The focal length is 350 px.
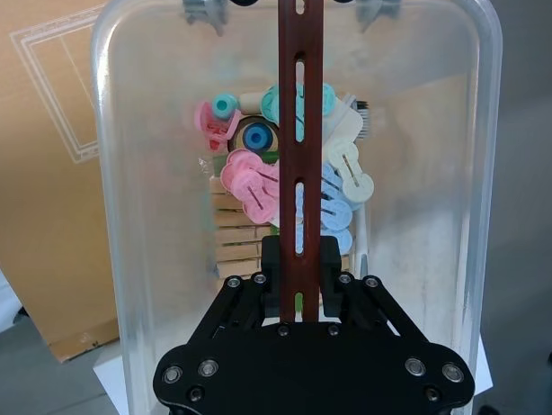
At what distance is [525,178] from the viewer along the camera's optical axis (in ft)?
3.699

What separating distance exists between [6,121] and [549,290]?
155.9 cm

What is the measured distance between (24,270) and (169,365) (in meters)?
0.414

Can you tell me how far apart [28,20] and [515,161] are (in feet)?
4.136

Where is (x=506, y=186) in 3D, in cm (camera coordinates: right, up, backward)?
(74.1, 6.7, -112.7)

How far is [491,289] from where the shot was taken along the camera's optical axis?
46.77 inches

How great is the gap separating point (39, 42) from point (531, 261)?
4.713 ft

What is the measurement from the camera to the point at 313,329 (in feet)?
0.398

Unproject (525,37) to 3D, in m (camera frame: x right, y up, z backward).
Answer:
(0.737, 0.503, -1.040)

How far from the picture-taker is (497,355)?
4.108 ft

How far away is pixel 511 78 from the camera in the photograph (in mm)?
1051

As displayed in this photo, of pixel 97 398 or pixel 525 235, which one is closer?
pixel 97 398

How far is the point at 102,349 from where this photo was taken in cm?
45.5

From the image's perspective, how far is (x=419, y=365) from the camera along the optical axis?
10.7 cm

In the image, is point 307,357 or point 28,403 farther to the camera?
point 28,403

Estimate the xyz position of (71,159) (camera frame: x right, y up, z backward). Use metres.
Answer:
(-0.239, 0.056, -0.409)

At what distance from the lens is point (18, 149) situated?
0.397m

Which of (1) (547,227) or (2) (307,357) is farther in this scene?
(1) (547,227)

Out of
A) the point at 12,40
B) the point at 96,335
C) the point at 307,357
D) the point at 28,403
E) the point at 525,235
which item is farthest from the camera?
the point at 525,235

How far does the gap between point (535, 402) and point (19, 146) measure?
1763mm

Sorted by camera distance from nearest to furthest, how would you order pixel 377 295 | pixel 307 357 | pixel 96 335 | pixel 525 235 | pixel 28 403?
pixel 307 357
pixel 377 295
pixel 96 335
pixel 28 403
pixel 525 235

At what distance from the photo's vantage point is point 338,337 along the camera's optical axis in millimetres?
118
